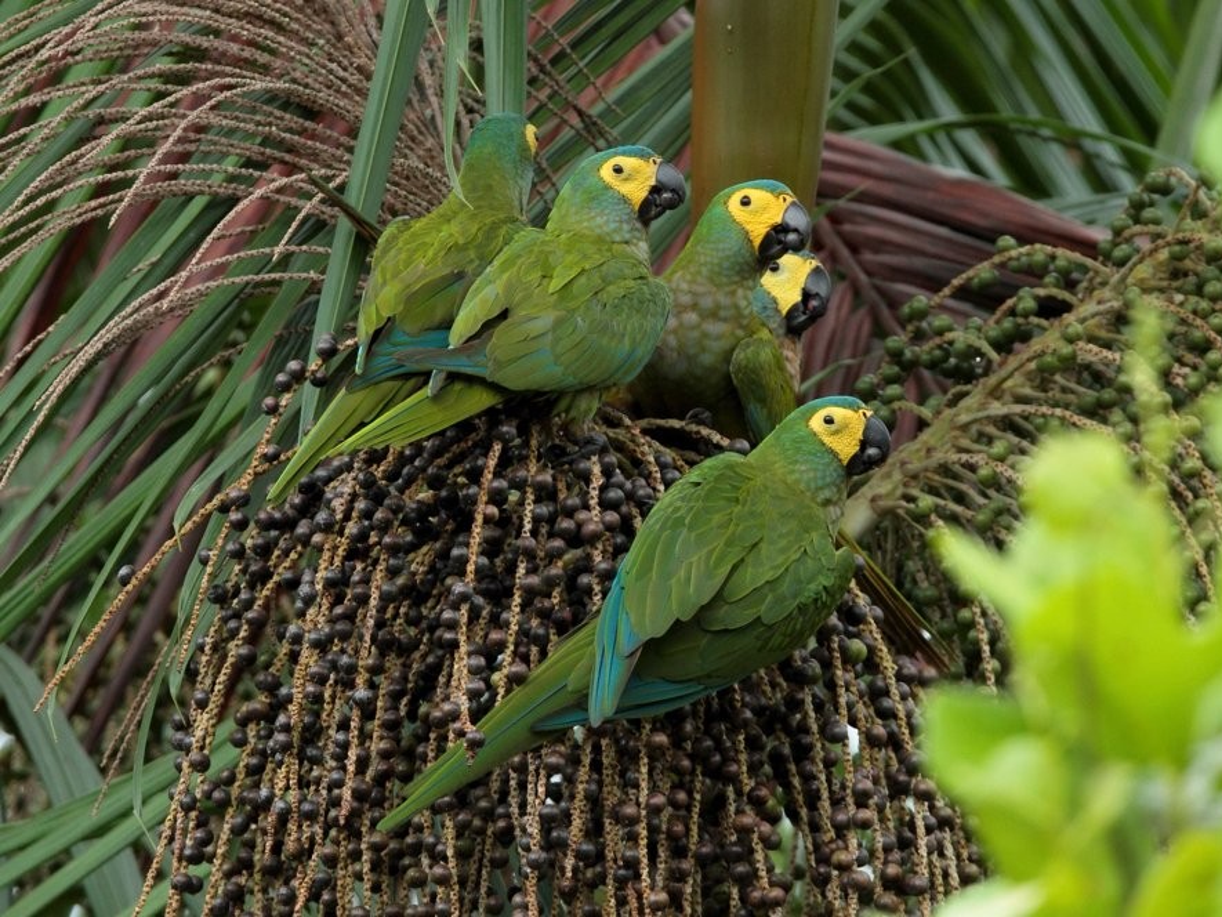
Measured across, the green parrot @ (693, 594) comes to 0.1 m.
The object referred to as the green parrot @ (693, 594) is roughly 0.4 m long.
